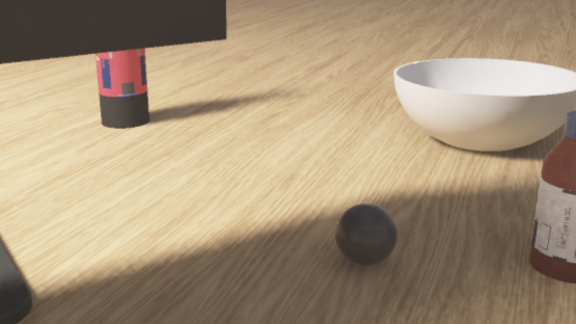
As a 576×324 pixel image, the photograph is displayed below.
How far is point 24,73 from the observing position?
1107mm

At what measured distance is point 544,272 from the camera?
457 millimetres

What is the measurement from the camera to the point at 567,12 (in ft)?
6.043

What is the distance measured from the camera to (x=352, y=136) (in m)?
0.758

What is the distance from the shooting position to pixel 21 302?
393mm

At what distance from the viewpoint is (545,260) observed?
1.491 feet

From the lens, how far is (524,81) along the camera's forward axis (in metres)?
0.793

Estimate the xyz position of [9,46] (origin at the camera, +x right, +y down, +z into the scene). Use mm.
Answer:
(-180, -75, 415)

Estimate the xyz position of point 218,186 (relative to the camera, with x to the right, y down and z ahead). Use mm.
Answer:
(-65, 23, 608)

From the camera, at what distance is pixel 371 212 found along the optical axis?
0.451 m

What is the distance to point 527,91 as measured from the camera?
0.788 m

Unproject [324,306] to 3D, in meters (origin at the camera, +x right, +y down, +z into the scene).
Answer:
(0.022, 0.090, 0.414)
